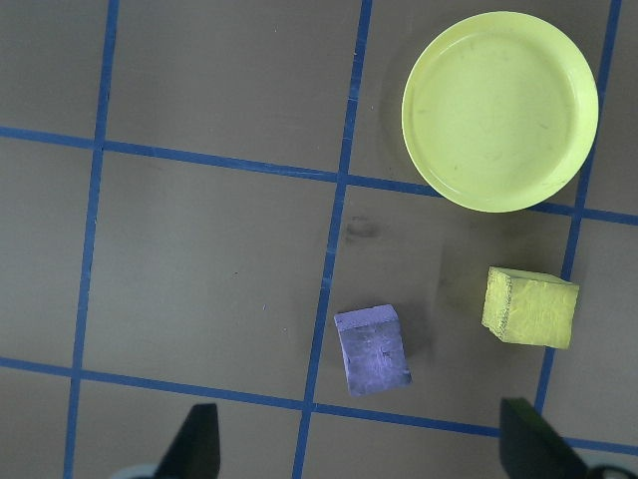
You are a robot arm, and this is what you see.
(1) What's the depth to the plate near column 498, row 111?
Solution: 0.447 metres
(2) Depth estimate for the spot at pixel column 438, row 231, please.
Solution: 0.462 metres
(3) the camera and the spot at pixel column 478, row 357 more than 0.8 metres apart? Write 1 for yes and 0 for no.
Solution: 0
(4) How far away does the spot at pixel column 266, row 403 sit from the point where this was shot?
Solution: 0.483 metres
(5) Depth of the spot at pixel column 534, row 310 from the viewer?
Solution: 0.409 metres
